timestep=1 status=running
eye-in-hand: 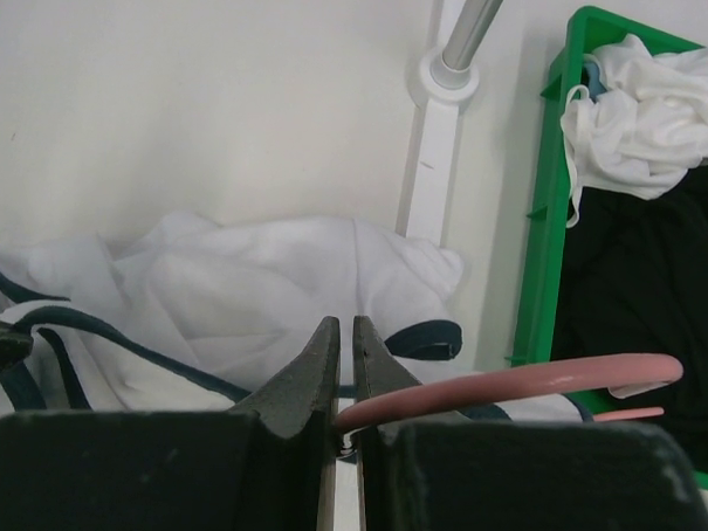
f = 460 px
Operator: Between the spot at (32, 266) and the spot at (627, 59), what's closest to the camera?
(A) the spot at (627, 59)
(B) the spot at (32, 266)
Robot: B
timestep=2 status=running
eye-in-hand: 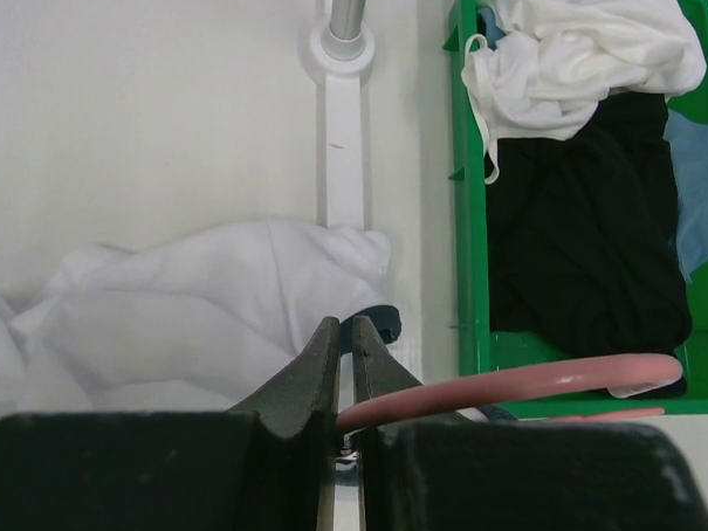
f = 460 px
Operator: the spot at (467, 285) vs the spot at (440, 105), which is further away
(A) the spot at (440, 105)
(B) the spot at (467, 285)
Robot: A
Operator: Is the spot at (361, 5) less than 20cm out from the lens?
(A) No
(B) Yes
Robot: A
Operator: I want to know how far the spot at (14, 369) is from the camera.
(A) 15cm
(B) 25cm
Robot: B
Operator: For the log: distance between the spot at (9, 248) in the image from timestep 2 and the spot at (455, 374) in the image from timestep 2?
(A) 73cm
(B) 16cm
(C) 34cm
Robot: C
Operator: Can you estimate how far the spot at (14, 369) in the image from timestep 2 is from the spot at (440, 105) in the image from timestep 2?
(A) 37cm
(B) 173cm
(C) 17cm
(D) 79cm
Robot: A
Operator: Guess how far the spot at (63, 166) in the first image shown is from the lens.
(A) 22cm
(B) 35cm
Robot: B
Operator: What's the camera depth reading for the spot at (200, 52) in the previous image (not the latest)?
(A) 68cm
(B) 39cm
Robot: B
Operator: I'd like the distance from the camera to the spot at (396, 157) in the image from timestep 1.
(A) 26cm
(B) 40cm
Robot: B
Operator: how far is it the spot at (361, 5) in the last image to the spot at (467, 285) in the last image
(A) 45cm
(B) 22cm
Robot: B
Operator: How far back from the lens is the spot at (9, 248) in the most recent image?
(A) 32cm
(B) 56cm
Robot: A
